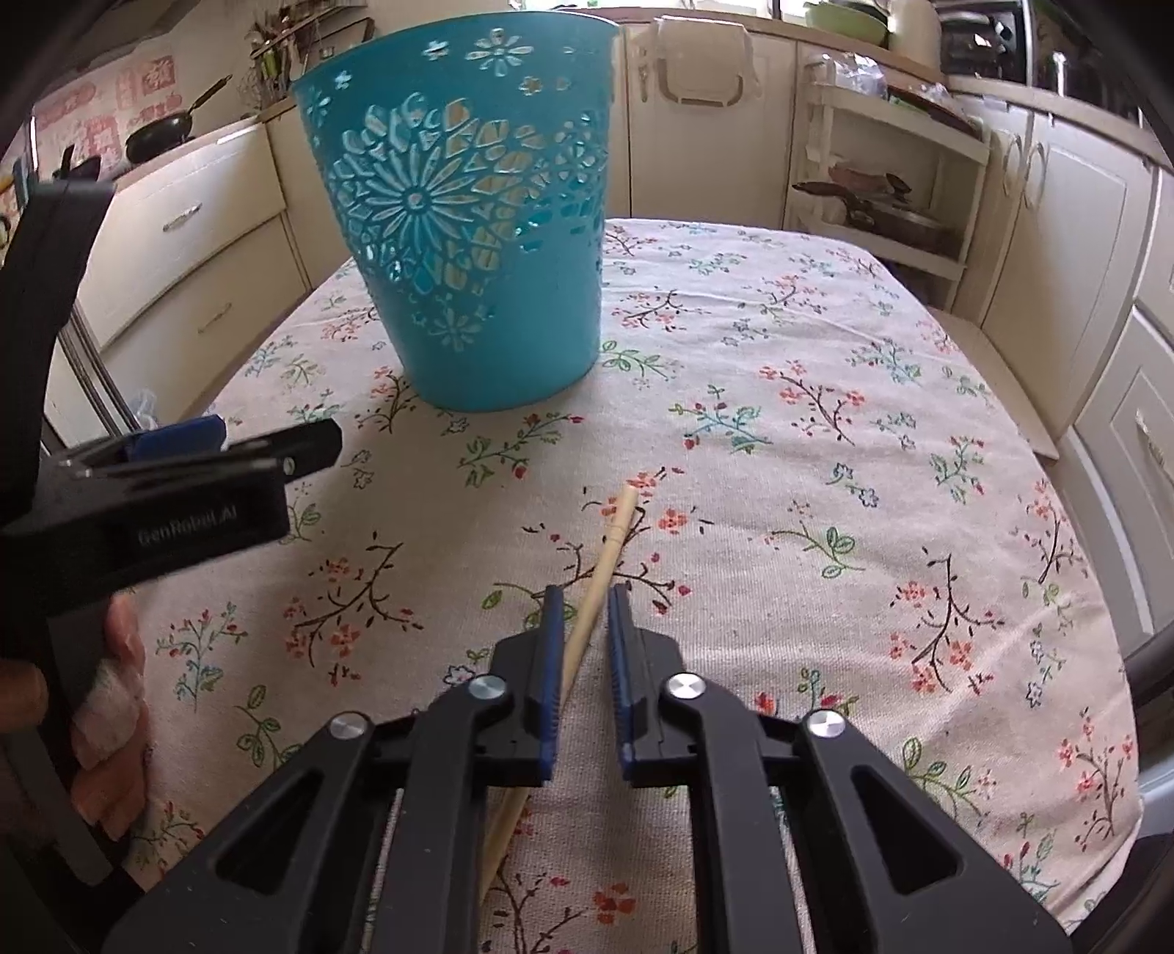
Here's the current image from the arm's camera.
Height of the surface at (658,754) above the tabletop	4.3 cm
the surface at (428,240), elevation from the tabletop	8.1 cm
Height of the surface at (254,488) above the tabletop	6.2 cm
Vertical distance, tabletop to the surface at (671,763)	4.3 cm
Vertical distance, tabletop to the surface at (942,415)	0.0 cm
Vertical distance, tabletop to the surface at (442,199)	9.5 cm
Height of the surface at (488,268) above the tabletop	6.6 cm
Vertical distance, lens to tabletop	12.1 cm
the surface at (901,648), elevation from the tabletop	0.0 cm
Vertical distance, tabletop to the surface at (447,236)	8.2 cm
